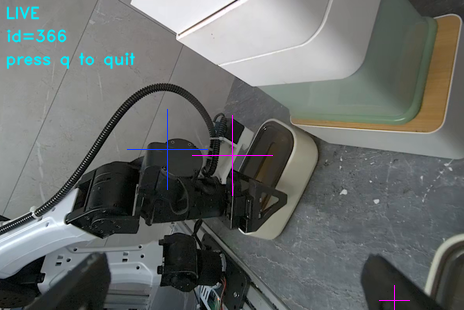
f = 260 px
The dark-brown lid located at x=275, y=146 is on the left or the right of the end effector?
right

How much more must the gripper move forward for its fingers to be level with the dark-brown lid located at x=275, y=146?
34 cm

